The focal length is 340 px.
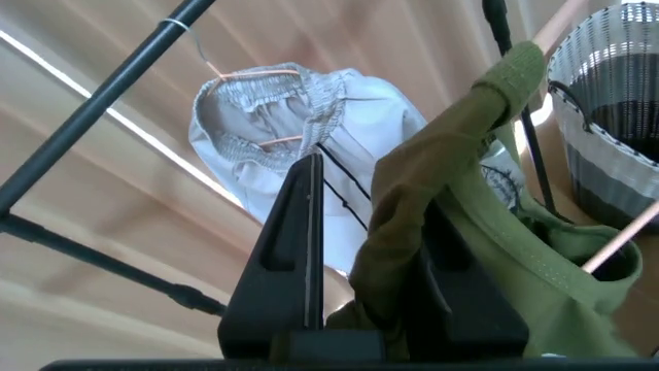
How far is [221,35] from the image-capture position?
1.828 feet

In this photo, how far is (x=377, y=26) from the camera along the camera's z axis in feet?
2.267

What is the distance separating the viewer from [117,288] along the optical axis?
722 millimetres

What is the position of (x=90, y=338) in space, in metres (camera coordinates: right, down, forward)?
(-0.532, 0.345, 0.749)

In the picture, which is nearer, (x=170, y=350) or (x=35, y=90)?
(x=35, y=90)

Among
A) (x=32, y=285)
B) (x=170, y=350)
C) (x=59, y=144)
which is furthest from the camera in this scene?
(x=170, y=350)

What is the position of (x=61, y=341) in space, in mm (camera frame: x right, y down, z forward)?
(-571, 337, 717)

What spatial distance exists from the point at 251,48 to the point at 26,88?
0.336 meters

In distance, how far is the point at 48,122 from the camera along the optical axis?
506 mm

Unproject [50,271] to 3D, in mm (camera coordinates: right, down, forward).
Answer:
(-516, 161, 624)

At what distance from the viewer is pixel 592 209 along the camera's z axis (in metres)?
1.000

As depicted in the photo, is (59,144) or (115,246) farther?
(115,246)

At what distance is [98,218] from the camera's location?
0.615 metres

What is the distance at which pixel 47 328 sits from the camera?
0.687m

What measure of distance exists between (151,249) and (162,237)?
0.108ft

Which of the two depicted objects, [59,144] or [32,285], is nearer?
[59,144]

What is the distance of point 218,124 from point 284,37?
23.2 cm

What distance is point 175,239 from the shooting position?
0.720 metres

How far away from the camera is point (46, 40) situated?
46.5cm

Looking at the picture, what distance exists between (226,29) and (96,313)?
2.163 ft

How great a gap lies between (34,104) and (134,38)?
0.173 m

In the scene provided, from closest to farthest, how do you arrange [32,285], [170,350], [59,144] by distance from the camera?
[59,144] → [32,285] → [170,350]

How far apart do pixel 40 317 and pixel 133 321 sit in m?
0.176
